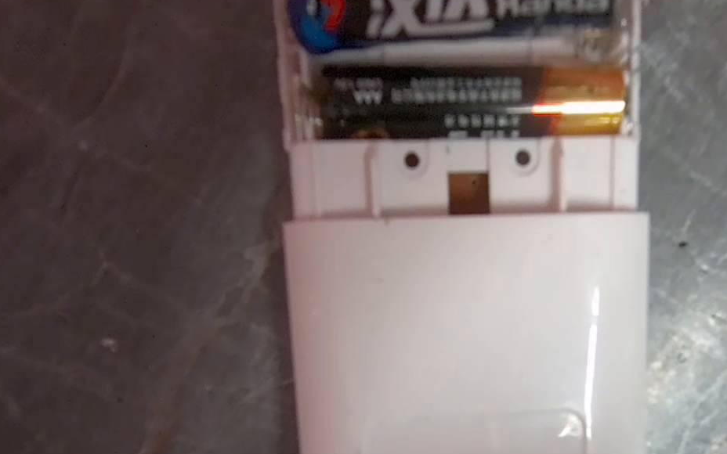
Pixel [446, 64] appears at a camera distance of 78 mm.
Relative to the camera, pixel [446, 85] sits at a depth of 78 mm.
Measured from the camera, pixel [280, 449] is 90 mm away.
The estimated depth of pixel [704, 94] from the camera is 84 mm.
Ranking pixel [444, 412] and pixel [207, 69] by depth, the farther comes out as pixel [207, 69].
